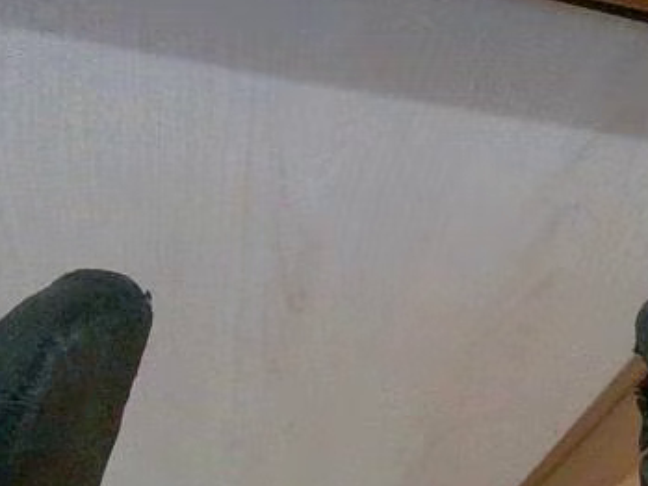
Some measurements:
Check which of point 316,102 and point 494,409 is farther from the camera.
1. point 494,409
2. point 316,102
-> 1.
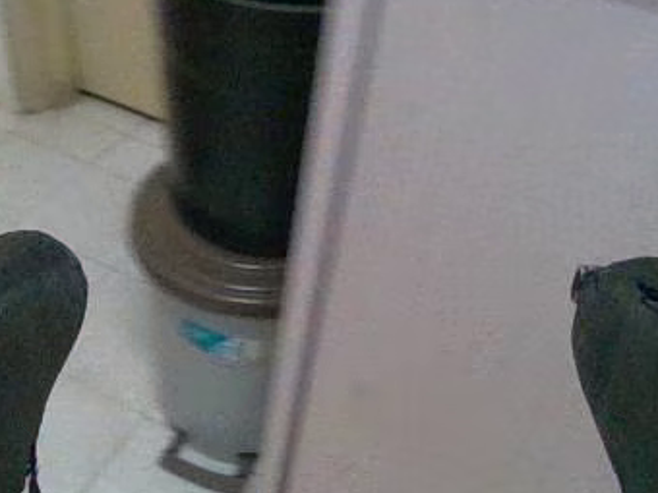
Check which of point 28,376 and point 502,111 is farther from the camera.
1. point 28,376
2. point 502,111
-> 2.
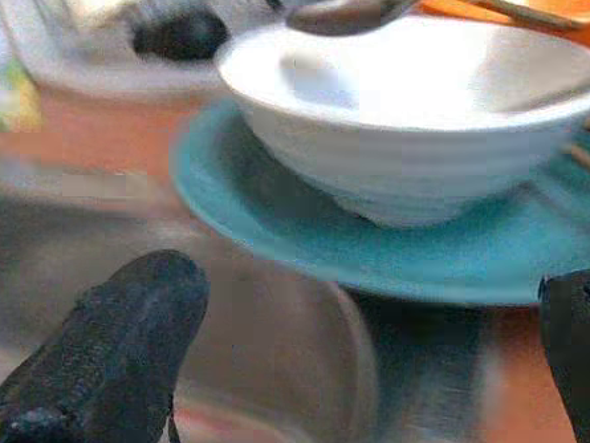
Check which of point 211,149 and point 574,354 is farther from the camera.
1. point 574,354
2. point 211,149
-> 2.
